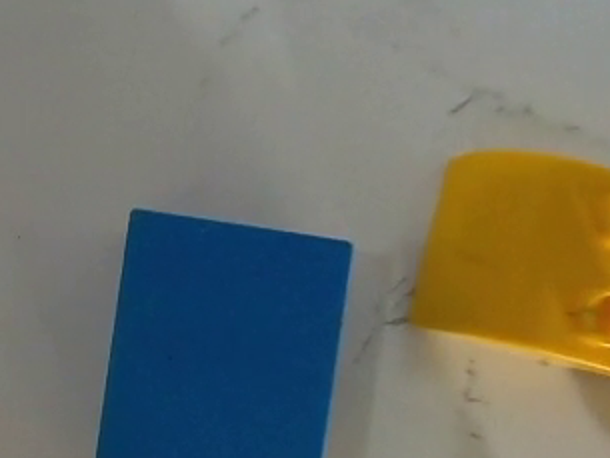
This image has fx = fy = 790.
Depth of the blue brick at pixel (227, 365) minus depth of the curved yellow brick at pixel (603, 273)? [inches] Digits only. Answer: -1.0
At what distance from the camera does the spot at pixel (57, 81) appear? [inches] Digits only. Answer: 5.4
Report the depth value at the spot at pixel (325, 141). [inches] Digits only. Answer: 5.8
